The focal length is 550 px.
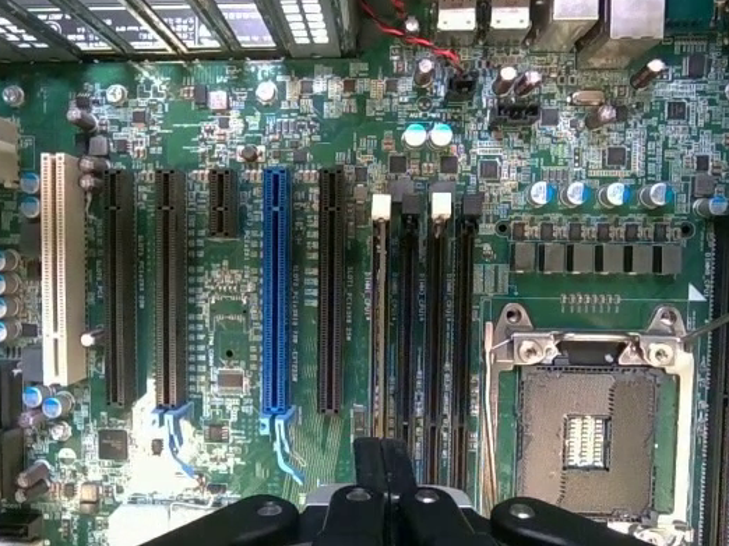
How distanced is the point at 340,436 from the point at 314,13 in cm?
14.9

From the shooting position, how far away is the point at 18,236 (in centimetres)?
21.0

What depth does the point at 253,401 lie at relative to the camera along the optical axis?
211mm

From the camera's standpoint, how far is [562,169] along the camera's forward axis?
8.12 inches

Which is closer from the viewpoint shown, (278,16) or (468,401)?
(278,16)

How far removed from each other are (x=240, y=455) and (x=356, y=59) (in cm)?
15.8

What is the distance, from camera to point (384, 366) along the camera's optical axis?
0.207 meters

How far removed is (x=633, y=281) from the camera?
0.206 metres

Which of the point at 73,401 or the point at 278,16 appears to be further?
the point at 73,401

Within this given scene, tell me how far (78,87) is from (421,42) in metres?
0.132

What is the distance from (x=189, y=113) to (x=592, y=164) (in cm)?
15.2

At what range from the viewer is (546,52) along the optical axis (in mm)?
206

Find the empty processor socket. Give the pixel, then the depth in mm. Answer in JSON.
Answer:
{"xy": [587, 434], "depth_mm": 206}

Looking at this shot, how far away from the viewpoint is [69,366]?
7.80 inches

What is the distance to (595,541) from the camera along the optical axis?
0.093m

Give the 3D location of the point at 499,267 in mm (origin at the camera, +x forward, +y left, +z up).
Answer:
(207, -50, 2)

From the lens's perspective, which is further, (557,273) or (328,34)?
(557,273)

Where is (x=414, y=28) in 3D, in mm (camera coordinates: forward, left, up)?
(194, -17, 85)
